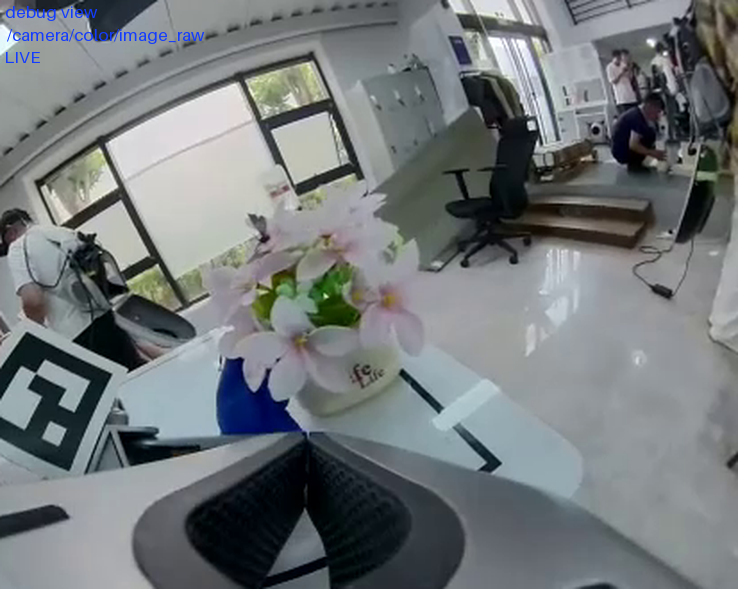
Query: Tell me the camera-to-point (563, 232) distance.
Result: 2.22 m
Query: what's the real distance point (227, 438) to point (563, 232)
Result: 2.83 m
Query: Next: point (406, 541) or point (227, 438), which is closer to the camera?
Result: point (406, 541)
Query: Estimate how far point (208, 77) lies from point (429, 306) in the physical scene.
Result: 3.17 m
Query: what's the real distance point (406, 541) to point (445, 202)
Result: 2.89 m
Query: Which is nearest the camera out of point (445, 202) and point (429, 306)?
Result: point (429, 306)
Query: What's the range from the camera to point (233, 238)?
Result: 2.73 m
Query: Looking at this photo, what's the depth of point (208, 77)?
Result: 2.17 m
